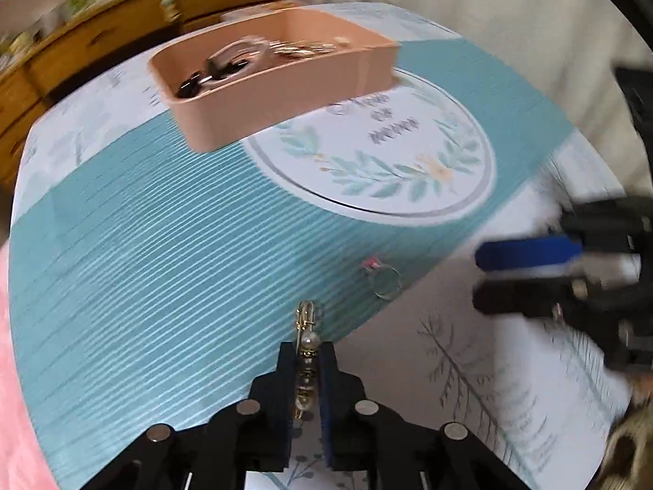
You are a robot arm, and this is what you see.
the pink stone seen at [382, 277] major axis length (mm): 24
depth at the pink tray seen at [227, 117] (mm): 159
